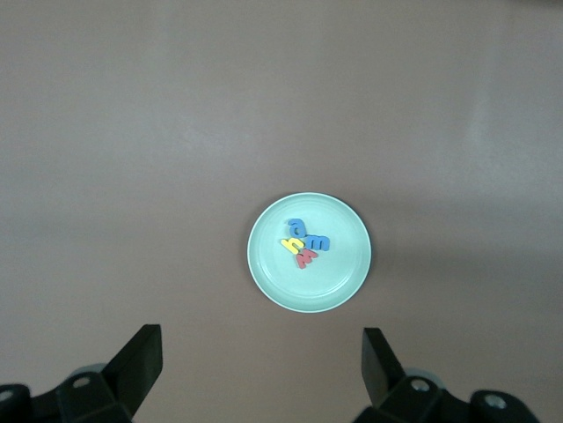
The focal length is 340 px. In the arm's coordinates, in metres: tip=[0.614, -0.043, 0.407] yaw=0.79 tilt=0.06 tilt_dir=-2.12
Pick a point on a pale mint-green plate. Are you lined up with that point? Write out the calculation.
Pale mint-green plate: at (315, 288)
Going straight down, the gripper lands at: (291, 227)
Error right in the image ≈ 0.038 m
Error up in the image ≈ -0.106 m
Image right, in the arm's axes = (cos(yaw), sin(yaw)) = (cos(0.79), sin(0.79)) = (0.704, 0.710)
Image up, in the arm's axes = (-sin(yaw), cos(yaw)) = (-0.710, 0.704)
Move = error right × image right + error up × image up = 0.038 × (0.704, 0.710) + (-0.106) × (-0.710, 0.704) = (0.102, -0.048) m
Goal = tip + move = (0.614, -0.043) + (0.102, -0.048) = (0.716, -0.091) m
Distance to move = √(0.102² + (-0.048)²) = 0.113 m
Lined up (within 0.02 m)? 0.113 ≥ 0.02, so no
